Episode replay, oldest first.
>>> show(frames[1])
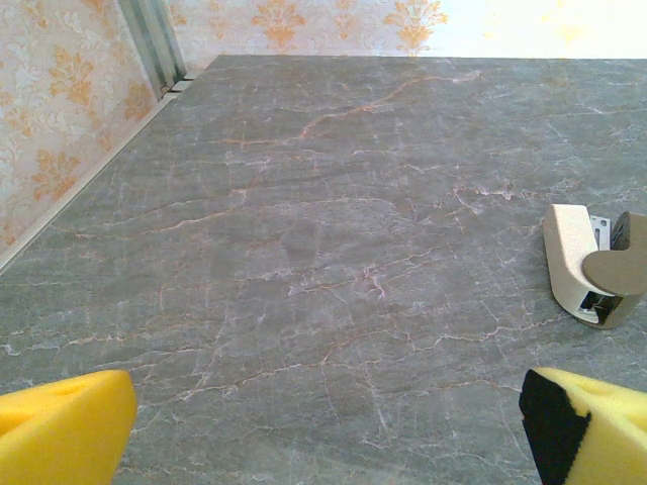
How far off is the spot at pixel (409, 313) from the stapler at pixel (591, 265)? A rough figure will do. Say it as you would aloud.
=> eighty-four millimetres
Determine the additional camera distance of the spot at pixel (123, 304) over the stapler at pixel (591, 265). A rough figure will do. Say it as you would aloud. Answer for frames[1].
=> forty-one millimetres
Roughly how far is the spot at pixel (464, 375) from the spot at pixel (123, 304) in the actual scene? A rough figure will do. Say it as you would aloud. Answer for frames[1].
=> one hundred seventy-eight millimetres
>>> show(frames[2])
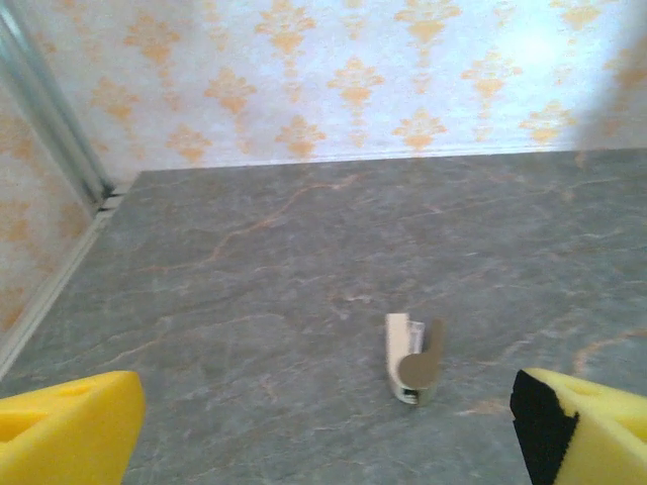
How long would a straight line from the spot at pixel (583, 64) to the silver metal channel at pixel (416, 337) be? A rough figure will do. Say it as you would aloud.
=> three hundred forty-four millimetres
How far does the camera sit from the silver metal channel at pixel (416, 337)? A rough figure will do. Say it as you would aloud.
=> two hundred eighty-eight millimetres
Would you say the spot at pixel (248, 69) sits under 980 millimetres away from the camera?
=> yes
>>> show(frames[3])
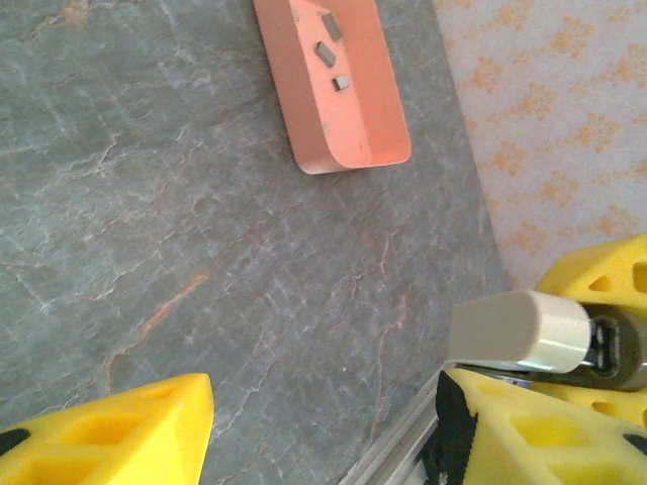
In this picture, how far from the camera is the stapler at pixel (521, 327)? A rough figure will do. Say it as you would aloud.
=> one hundred eleven millimetres
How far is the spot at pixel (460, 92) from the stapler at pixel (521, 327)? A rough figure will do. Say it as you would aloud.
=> six hundred fifty-eight millimetres
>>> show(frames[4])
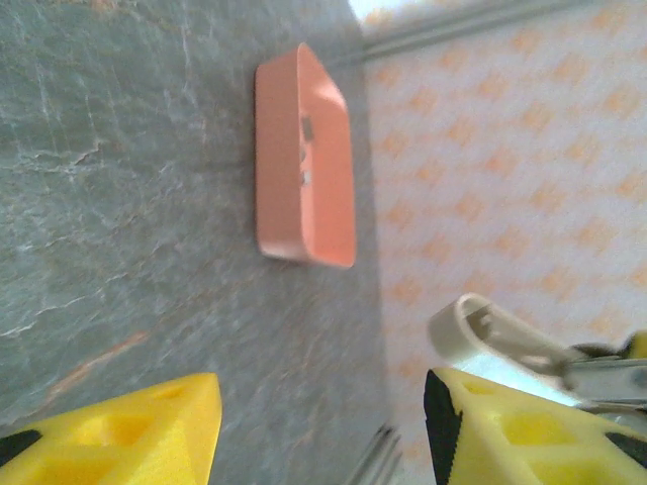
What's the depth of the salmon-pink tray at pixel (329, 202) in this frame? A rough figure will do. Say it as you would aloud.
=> four hundred twenty-two millimetres
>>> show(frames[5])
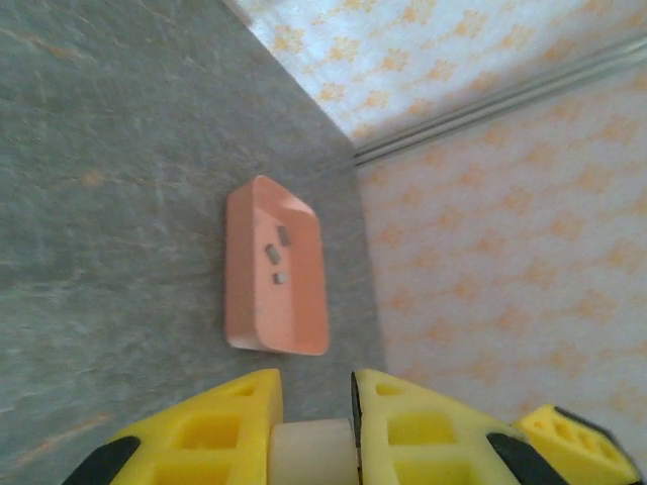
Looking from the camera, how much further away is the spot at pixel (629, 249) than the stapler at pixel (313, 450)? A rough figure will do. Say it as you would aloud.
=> five hundred forty-three millimetres
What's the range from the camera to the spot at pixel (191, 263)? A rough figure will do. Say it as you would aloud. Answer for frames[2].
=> three hundred ninety-seven millimetres
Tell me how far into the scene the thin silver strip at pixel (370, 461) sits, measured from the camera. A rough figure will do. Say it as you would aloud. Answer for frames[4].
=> five hundred thirty-six millimetres
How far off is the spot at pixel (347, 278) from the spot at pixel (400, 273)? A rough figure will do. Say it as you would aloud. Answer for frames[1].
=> twenty-nine millimetres
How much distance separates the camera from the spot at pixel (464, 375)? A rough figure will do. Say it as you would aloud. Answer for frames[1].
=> one hundred seventy-four millimetres
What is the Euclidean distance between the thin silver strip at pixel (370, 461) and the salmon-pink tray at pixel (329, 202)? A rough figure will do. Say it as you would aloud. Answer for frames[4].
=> three hundred sixty-three millimetres
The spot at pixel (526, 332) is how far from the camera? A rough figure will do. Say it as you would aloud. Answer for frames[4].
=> one hundred thirty-six millimetres
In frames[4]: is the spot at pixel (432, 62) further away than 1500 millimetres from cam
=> no
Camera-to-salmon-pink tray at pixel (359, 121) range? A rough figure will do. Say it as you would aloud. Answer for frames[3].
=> four hundred eleven millimetres
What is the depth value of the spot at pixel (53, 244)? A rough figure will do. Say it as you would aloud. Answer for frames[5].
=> two hundred fifty-seven millimetres
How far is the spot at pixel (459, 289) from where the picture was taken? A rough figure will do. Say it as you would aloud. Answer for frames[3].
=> five hundred twenty-four millimetres
